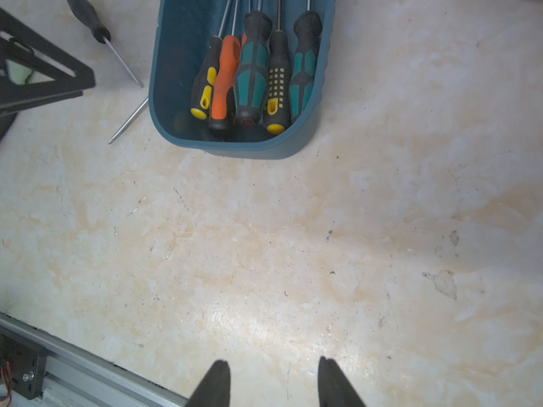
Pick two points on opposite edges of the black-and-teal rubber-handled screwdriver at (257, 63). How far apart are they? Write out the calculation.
Physical span ≈ 2.4 cm
Edges: (239, 62), (267, 64)
Span in the image = sqrt((267 - 239)^2 + (64 - 62)^2) = 28 px
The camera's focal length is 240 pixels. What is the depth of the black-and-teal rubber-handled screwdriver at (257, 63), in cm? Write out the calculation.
Distance = focal length * physical span / span in the image = 240 * 2.4 / 28 = 20.6 cm
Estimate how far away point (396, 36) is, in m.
0.22
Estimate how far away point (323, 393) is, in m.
0.09
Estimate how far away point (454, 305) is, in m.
0.20
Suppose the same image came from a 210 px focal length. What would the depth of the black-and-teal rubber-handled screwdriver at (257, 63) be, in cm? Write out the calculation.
Distance = focal length * physical span / span in the image = 210 * 2.4 / 28 = 18.0 cm
